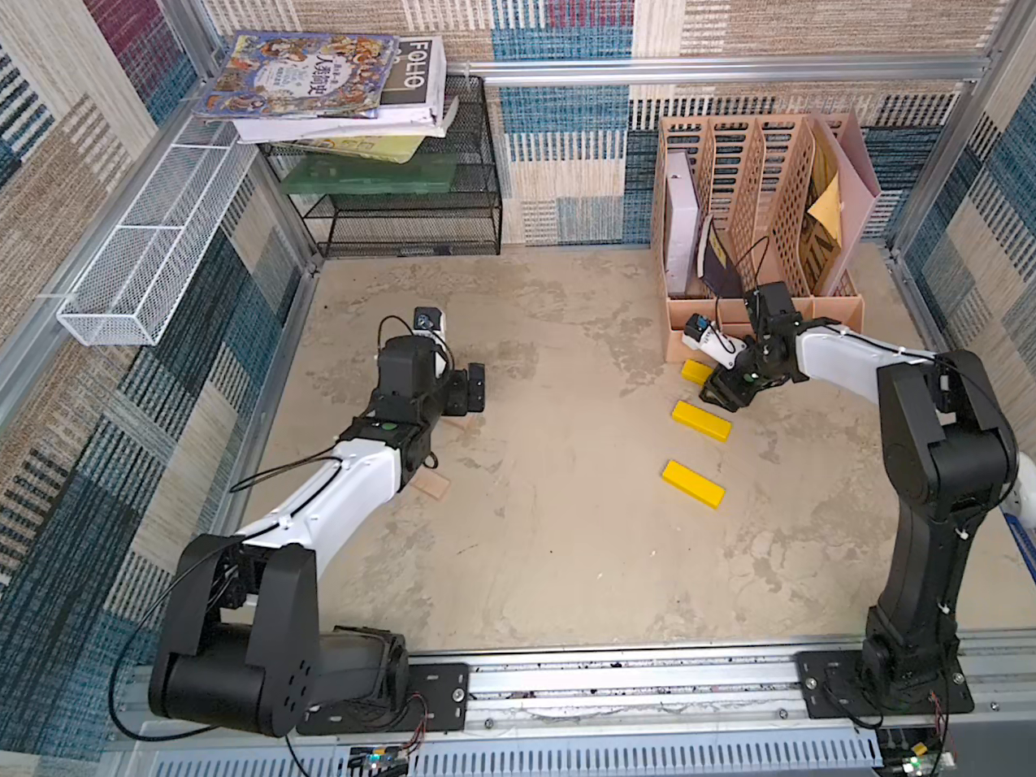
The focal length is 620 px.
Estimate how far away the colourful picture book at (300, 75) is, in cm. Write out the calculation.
Actual span ≈ 23.8 cm
Endpoints: (210, 75), (389, 75)
Apparent span = 389 - 210 = 179 px
Distance = focal length · actual span / apparent span = 620 · 23.8 / 179 = 82.4 cm
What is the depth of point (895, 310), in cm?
113.8
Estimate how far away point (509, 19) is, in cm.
90.8
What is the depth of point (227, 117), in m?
0.78
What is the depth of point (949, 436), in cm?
54.0
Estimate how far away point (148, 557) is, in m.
0.80
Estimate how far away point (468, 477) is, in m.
0.94
